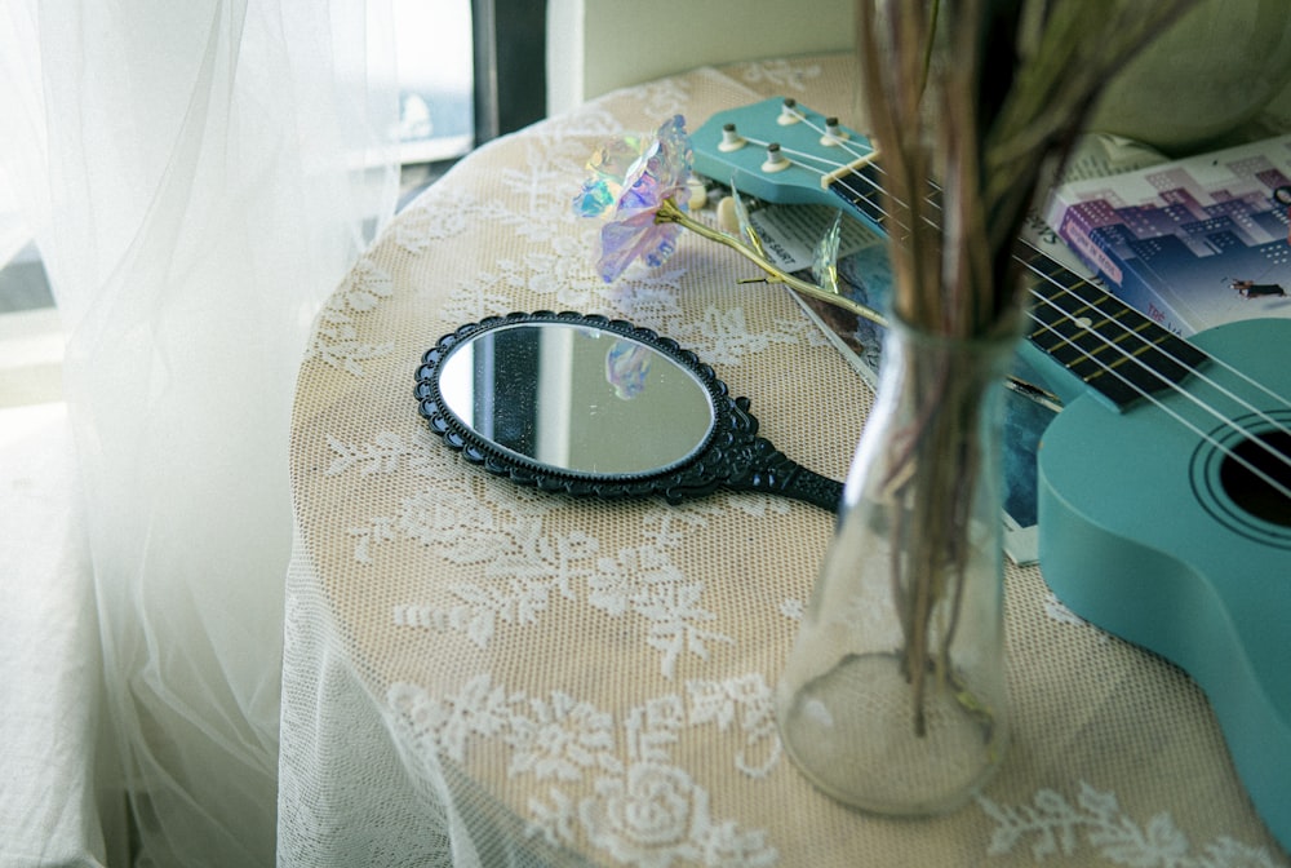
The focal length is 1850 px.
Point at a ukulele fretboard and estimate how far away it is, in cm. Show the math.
Position in the image: (1076, 319)
Opposite edges: (841, 180), (1181, 381)
Apparent size = sqrt((1181 - 841)^2 + (381 - 180)^2) = 395 px
Actual size ≈ 19.1 cm
Depth = focal length * actual size / apparent size = 1850 * 19.1 / 395 = 89.5 cm
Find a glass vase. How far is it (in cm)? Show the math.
Position in the image: (912, 592)
Opposite edges: (881, 813), (946, 340)
Apparent size = sqrt((946 - 881)^2 + (813 - 340)^2) = 477 px
Actual size ≈ 18.7 cm
Depth = focal length * actual size / apparent size = 1850 * 18.7 / 477 = 72.5 cm
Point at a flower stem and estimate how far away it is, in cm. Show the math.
Position in the image: (771, 271)
Opposite edges: (660, 207), (887, 323)
Apparent size = sqrt((887 - 660)^2 + (323 - 207)^2) = 255 px
Actual size ≈ 13.4 cm
Depth = focal length * actual size / apparent size = 1850 * 13.4 / 255 = 97.2 cm
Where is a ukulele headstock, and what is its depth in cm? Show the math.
Position in the image: (795, 150)
Opposite edges: (691, 144), (872, 159)
Apparent size = sqrt((872 - 691)^2 + (159 - 144)^2) = 182 px
Actual size ≈ 10.4 cm
Depth = focal length * actual size / apparent size = 1850 * 10.4 / 182 = 105.7 cm
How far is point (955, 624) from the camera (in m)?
0.726
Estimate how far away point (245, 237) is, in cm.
105.8
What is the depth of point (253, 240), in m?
1.068
